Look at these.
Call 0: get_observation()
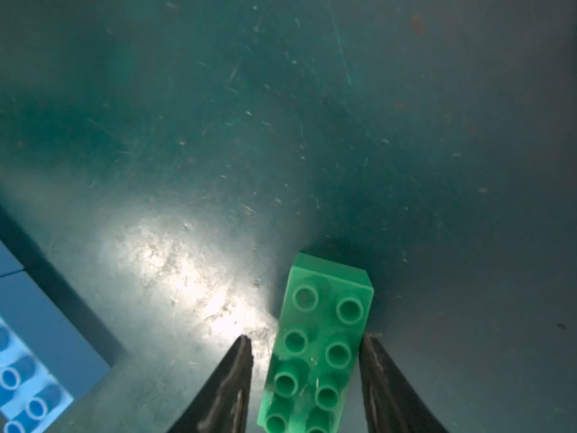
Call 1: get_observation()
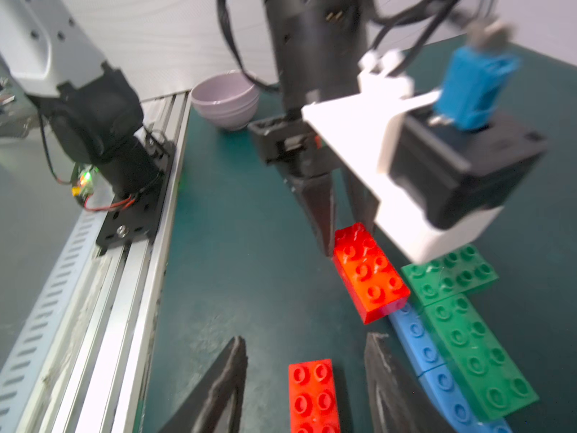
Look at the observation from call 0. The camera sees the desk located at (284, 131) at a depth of 4.4in.
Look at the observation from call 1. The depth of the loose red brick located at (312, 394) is 6.9in.
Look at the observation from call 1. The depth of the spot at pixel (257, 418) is 7.3in.
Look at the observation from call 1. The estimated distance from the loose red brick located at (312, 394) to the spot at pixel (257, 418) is 1.9in.
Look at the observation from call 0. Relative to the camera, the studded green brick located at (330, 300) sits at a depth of 3.5in.
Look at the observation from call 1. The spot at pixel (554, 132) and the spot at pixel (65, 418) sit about 25.5in from each other.
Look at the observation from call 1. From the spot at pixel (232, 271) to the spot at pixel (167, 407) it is 4.6in.
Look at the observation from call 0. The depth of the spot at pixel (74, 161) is 4.9in.
